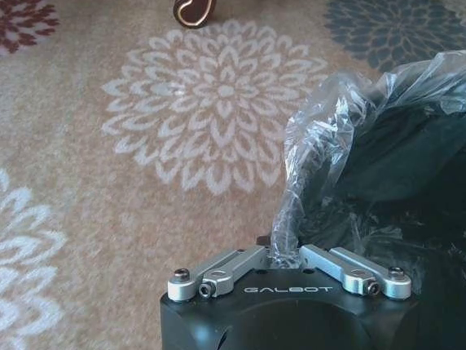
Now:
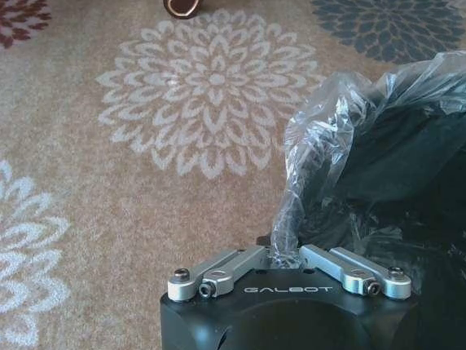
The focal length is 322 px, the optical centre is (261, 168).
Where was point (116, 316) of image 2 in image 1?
[111, 341]
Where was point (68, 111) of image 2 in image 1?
[71, 119]
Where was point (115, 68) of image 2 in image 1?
[121, 77]
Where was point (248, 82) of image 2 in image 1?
[257, 95]
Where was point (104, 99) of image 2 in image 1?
[109, 107]
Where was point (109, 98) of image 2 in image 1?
[114, 107]
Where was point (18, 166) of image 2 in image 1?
[16, 176]
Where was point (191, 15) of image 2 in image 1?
[201, 25]
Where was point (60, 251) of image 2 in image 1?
[55, 268]
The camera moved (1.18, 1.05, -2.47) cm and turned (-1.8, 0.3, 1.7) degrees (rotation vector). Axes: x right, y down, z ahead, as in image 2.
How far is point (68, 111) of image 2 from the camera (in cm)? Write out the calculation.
Match in image 1: (71, 119)
Lens distortion: small
With the camera's turn undone = (71, 119) rotated by (1.8, -0.3, -1.7) degrees = (66, 114)
Parallax in y = 114 - 111 = 3 px, too small to triangulate
Depth ≈ 57.5 cm
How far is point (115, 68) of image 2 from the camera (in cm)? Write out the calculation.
Match in image 1: (121, 77)
Lens distortion: small
With the camera's turn undone = (121, 77) rotated by (1.8, -0.3, -1.7) degrees = (115, 70)
Parallax in y = 70 - 68 = 2 px, too small to triangulate
Depth ≈ 63.4 cm
